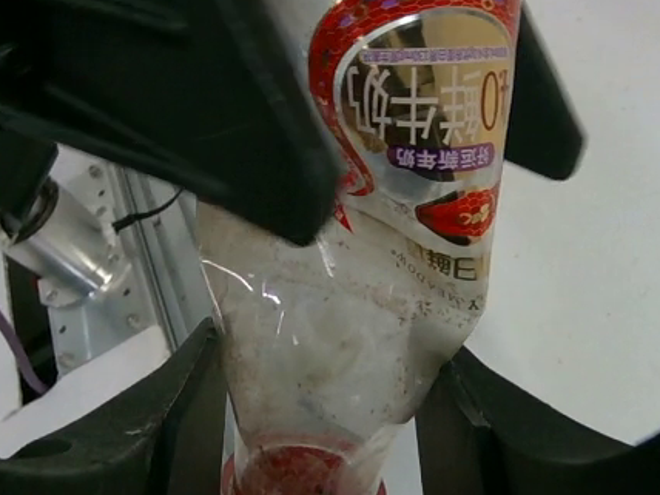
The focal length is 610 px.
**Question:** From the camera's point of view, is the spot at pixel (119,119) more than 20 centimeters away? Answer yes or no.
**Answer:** No

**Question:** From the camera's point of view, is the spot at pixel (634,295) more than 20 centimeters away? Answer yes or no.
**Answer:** Yes

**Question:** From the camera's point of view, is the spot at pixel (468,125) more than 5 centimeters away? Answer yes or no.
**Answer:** Yes

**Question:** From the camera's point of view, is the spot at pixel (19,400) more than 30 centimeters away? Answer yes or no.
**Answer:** Yes

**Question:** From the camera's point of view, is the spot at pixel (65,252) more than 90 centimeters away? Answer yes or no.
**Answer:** No

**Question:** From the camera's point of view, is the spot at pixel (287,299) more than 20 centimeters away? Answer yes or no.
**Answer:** No

